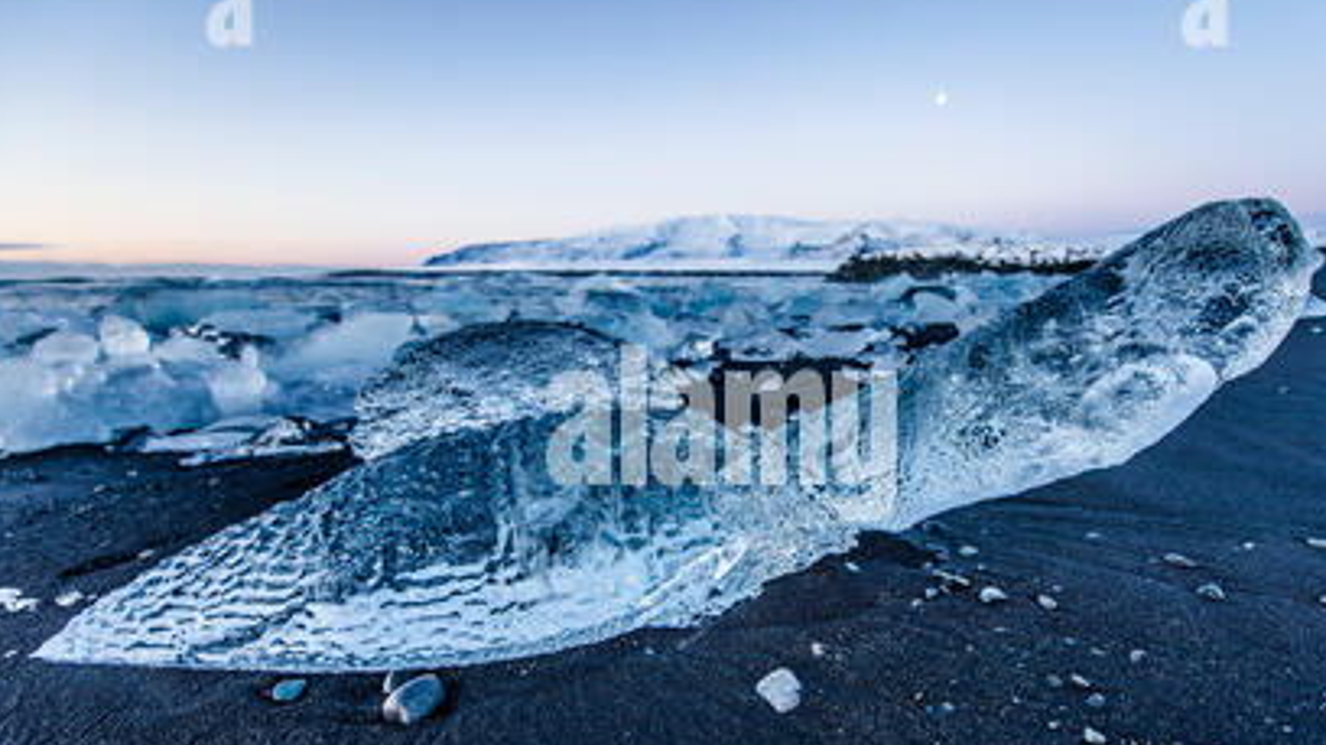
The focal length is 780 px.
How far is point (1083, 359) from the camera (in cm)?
91.5
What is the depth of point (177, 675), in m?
0.613
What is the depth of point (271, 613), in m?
0.618
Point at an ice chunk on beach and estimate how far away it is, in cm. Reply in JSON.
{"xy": [703, 544], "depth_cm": 71.5}
